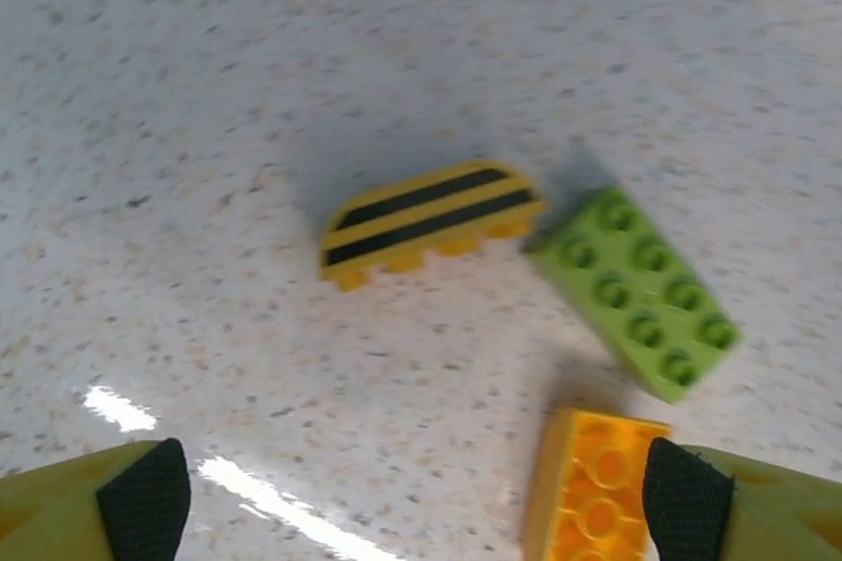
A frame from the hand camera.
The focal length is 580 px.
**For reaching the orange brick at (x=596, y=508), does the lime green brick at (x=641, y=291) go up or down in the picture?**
down

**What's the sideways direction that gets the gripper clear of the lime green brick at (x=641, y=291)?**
left

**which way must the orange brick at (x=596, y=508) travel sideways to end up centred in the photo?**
left

